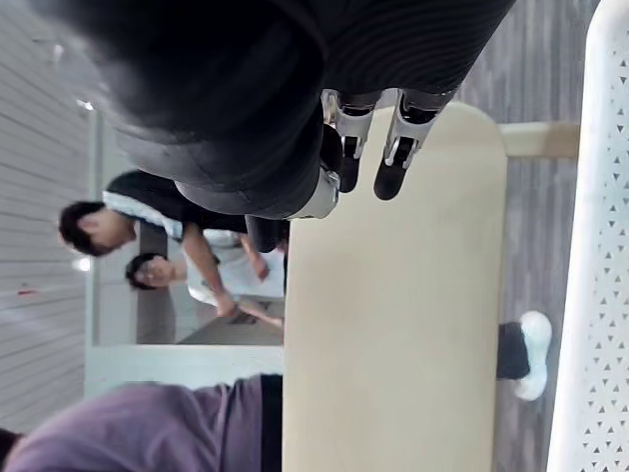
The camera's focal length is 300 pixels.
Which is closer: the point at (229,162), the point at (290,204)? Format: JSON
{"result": "point at (229,162)"}
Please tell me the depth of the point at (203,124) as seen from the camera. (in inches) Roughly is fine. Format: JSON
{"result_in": 2}
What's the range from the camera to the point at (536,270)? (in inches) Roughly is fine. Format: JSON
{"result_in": 33}
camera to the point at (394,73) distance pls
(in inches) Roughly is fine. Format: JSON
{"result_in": 3}
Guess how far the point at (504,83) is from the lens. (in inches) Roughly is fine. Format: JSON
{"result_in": 39}
